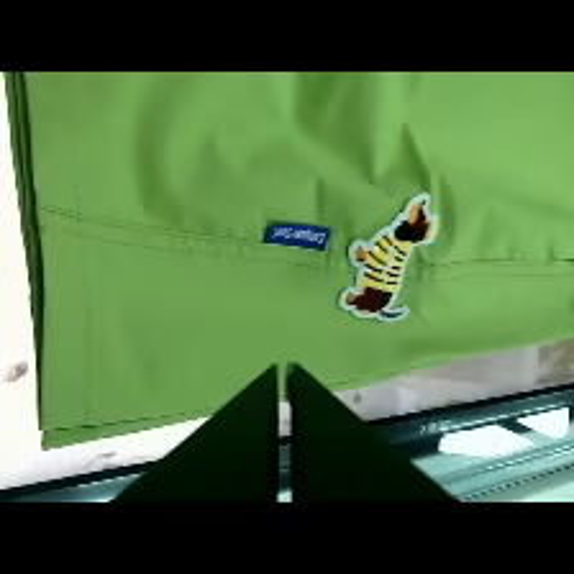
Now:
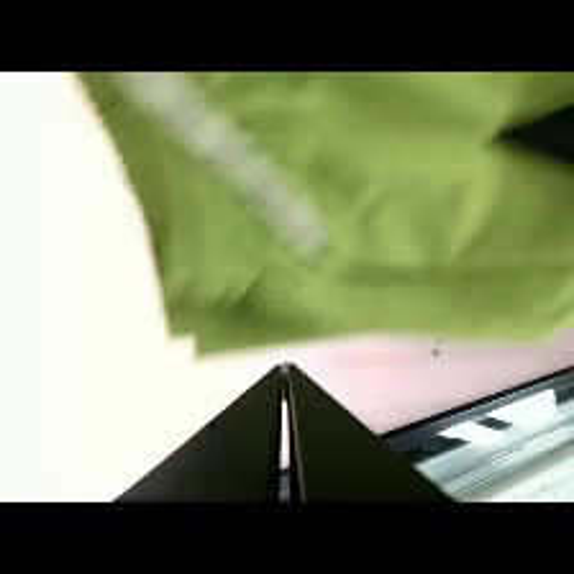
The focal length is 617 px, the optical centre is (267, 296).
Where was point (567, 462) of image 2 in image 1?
out of view
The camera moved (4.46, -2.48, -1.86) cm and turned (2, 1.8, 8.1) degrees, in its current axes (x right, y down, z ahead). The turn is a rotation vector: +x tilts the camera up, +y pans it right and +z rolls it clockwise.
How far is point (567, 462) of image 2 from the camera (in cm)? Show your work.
Match in image 1: out of view, so can't triangulate
Estimated depth ≈ 48.9 cm
